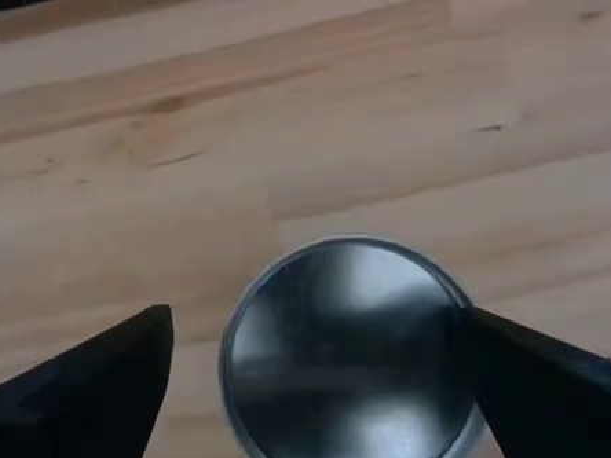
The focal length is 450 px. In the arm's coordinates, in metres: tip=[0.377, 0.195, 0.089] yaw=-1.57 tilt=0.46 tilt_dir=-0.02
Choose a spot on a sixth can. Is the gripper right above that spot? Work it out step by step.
Sixth can: pixel (343, 361)
Where the gripper would land: (323, 329)
Gap right in the picture: about 0.005 m
Gap up in the picture: about -0.007 m
Picture right, in the arm's axes = (cos(yaw), sin(yaw)) = (cos(-1.57), sin(-1.57)) = (0.001, -1.000)
Picture up, in the arm's axes = (-sin(yaw), cos(yaw)) = (1.000, 0.001)
Move = gap right * picture right + gap up * picture up = 0.005 * (0.001, -1.000) + (-0.007) * (1.000, 0.001) = (-0.007, -0.005) m
New position = tip + move = (0.377, 0.195) + (-0.007, -0.005) = (0.370, 0.190) m
Distance to move = sqrt((-0.007)^2 + (-0.005)^2) = 0.009 m
Lined up (within 0.02 m)? 0.009 < 0.02, so yes
